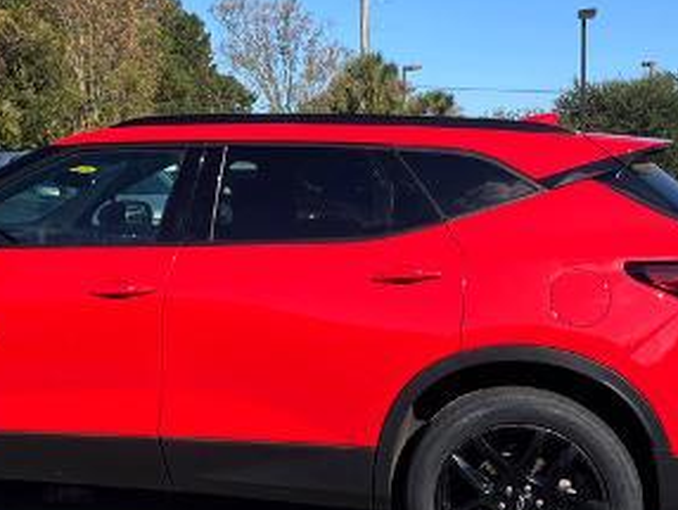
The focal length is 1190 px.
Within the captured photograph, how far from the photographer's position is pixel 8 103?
2941 cm

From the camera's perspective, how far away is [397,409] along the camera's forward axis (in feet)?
13.9

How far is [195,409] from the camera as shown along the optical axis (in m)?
4.34

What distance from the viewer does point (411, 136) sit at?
4516 mm

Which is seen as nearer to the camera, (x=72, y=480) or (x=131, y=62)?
(x=72, y=480)

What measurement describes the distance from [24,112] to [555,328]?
2878 cm

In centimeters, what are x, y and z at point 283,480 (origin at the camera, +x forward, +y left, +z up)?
(436, 20, -82)

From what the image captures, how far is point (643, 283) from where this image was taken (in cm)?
417

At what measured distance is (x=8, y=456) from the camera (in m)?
4.52

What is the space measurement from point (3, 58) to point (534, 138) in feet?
88.3

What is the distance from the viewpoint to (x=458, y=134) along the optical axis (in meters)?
4.53

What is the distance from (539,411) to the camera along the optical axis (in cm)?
417

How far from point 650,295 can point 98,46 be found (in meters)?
32.9

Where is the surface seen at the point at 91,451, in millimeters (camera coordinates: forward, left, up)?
(4438, 938, -747)

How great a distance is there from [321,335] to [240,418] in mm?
438

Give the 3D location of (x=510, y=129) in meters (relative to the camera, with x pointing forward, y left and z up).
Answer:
(4.59, -0.64, 0.47)

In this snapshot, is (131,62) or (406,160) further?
(131,62)

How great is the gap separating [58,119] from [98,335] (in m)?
30.3

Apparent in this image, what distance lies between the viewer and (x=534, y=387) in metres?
4.29

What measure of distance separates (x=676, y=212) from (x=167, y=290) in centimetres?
182
